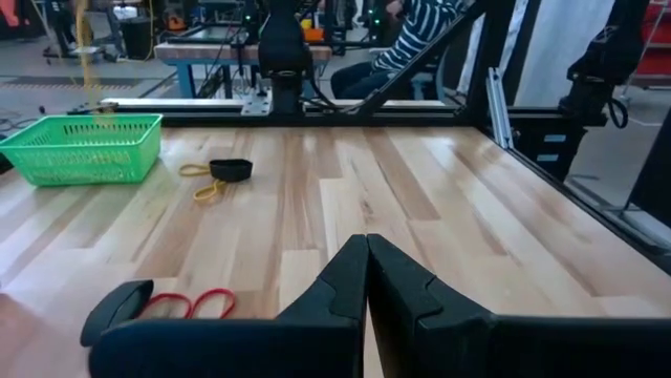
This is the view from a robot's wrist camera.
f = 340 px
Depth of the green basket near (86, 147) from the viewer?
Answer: 38.5 centimetres, roughly.
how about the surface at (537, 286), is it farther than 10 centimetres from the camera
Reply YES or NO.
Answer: YES
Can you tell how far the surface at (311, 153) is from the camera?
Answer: Looks like 52.5 centimetres.
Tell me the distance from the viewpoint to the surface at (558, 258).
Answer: Looks like 32.9 centimetres.
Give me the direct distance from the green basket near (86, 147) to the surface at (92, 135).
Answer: About 11.3 centimetres, straight-line.
